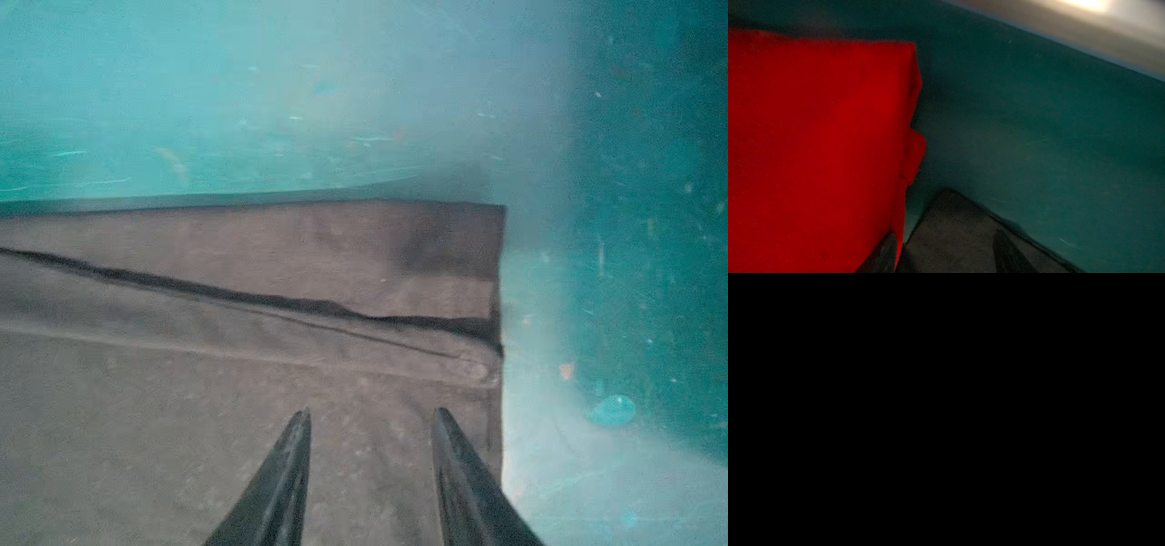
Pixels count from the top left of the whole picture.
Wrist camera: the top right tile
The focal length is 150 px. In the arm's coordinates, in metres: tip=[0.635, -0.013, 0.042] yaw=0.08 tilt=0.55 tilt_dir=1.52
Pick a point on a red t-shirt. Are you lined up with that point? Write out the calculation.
Red t-shirt: at (818, 146)
Spot straight below the gripper: (940, 216)
Offset right in the image ≈ -0.066 m
Offset up in the image ≈ 0.047 m
Image right, in the arm's axes = (cos(yaw), sin(yaw)) = (cos(0.08), sin(0.08)) = (0.997, 0.080)
Image up, in the arm's axes = (-sin(yaw), cos(yaw)) = (-0.080, 0.997)
Move = offset right * image right + offset up * image up = -0.066 * (0.997, 0.080) + 0.047 * (-0.080, 0.997) = (-0.070, 0.042) m
New position = tip + move = (0.635, -0.013) + (-0.070, 0.042) = (0.565, 0.029) m
Distance to move = sqrt((-0.070)^2 + 0.042^2) = 0.082 m
Lined up (within 0.02 m)? 0.082 >= 0.02, so no
